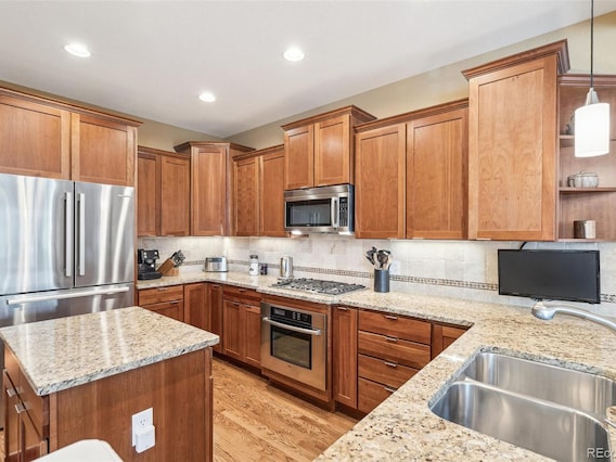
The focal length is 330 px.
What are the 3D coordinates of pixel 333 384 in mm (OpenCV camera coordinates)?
(209, 1254, 2733)

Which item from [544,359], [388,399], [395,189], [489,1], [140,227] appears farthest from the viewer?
[140,227]

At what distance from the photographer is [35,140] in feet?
8.92

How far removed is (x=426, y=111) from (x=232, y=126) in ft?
8.83

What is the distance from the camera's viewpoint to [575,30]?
2.23m

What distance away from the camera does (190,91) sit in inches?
130

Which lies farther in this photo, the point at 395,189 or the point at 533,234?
the point at 395,189

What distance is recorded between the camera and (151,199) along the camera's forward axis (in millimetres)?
3860

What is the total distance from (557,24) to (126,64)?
3.20 meters

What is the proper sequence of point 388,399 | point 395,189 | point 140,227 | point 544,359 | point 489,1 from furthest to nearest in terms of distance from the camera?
point 140,227 > point 395,189 > point 489,1 > point 544,359 > point 388,399

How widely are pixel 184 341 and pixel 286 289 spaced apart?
1.56m

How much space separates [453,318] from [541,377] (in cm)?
72

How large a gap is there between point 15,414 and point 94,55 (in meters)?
2.47

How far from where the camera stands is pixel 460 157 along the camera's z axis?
97.0 inches

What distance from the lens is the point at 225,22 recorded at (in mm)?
2199

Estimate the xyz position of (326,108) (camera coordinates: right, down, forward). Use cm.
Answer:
(21, -133, 365)

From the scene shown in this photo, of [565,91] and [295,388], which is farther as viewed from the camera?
[295,388]

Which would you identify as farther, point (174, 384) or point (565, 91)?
point (565, 91)

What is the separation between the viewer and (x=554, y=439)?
115 centimetres

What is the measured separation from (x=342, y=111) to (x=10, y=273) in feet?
9.63

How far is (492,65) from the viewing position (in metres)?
2.20

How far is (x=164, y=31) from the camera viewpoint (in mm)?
2301

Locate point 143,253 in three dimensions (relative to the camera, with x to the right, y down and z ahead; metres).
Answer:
(-1.86, 0.25, 3.80)
